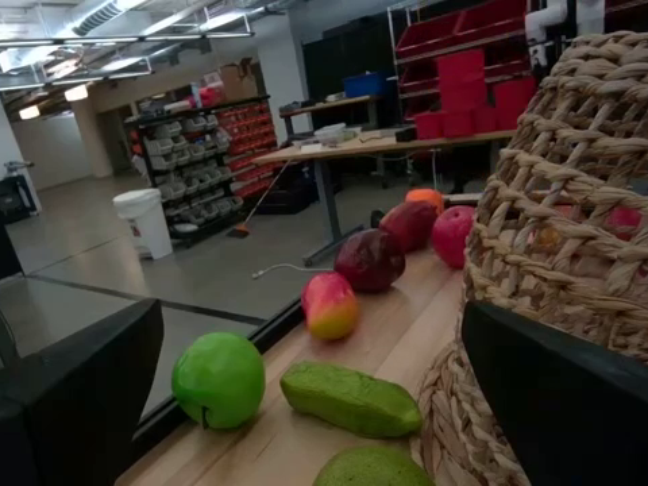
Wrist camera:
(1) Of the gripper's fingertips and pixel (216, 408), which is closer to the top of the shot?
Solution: the gripper's fingertips
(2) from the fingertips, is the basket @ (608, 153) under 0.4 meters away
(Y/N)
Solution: Y
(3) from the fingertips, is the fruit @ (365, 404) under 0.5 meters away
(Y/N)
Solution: Y
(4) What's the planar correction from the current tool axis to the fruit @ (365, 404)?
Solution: 0.051 meters right / 0.167 meters down
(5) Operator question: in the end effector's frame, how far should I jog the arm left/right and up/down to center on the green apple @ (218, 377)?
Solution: 0.064 meters left / 0.168 meters down
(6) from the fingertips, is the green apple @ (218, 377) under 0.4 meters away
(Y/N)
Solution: Y
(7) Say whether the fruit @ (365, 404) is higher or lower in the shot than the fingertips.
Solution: lower
